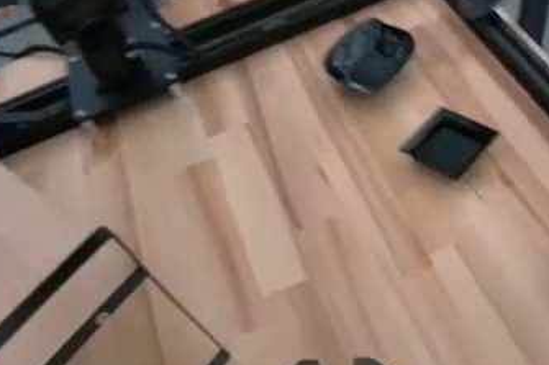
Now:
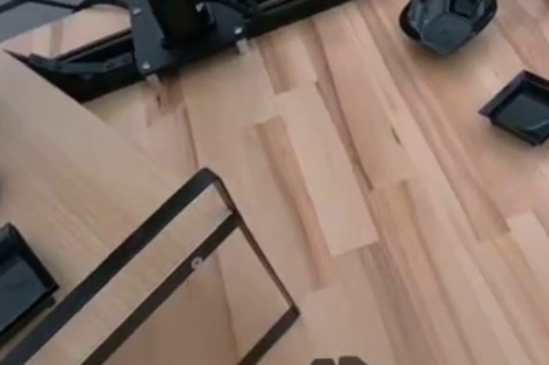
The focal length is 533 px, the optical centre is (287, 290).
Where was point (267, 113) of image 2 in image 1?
[200, 156]
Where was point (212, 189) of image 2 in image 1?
[111, 246]
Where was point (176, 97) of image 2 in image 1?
[113, 142]
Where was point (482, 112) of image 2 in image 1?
[404, 149]
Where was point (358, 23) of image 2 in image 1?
[286, 65]
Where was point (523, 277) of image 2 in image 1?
[445, 310]
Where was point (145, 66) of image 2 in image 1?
[79, 113]
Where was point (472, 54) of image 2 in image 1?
[394, 92]
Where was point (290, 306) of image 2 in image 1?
[220, 350]
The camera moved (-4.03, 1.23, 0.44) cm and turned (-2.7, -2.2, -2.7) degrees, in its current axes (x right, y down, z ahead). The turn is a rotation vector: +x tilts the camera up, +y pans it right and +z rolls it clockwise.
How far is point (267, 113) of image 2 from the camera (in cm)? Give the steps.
Match in image 1: (200, 156)
Lens distortion: small
With the camera's turn undone = (200, 156) rotated by (2.7, 2.2, 2.7) degrees = (227, 126)
Parallax in x = 227 − 267 = -40 px
Pixels from centre = 227 − 287 = -60 px
Depth = (focal length × move right − pixels from centre × move ahead) / parallax = (533 × (-4.03) − (-60) × 0.44) / (-40) = (-2147.99 − (-26.4)) / (-40) = -2121.59 / (-40) = 53.0 cm
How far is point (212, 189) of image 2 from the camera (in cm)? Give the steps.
Match in image 1: (111, 246)
Lens distortion: small
With the camera's turn undone = (111, 246) rotated by (2.7, 2.2, 2.7) degrees = (135, 214)
Parallax in x = 135 − 212 = -77 px
Pixels from centre = 135 − 287 = -152 px
Depth = (focal length × move right − pixels from centre × move ahead) / parallax = (533 × (-4.03) − (-152) × 0.44) / (-77) = (-2147.99 − (-66.88)) / (-77) = -2081.11 / (-77) = 27.0 cm
